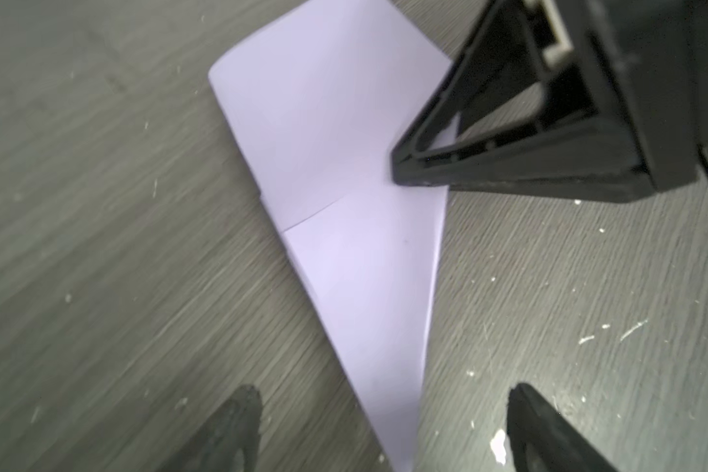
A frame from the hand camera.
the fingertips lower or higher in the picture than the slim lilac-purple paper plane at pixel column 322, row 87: lower
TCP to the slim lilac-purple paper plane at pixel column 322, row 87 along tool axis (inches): 4.4
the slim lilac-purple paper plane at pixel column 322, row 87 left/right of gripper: left
